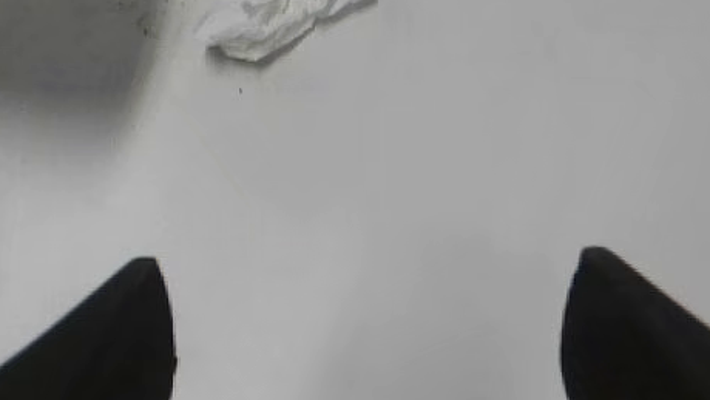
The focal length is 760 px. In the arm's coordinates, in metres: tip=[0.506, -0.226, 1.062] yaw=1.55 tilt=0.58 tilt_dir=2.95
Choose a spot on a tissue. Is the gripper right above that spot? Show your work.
Tissue: at (260, 13)
Going straight down, the gripper lands at: (306, 285)
Offset right in the picture ≈ -0.025 m
Offset up in the picture ≈ 0.137 m
Picture right, in the arm's axes = (cos(yaw), sin(yaw)) = (cos(1.55), sin(1.55)) = (0.021, 1.000)
Picture up, in the arm's axes = (-sin(yaw), cos(yaw)) = (-1.000, 0.021)
Move = offset right × picture right + offset up × picture up = -0.025 × (0.021, 1.000) + 0.137 × (-1.000, 0.021) = (-0.138, -0.022) m
New position = tip + move = (0.506, -0.226) + (-0.138, -0.022) = (0.368, -0.248) m
Length of the move = √((-0.138)² + (-0.022)²) = 0.140 m
Lined up (within 0.02 m)? 0.140 ≥ 0.02, so no
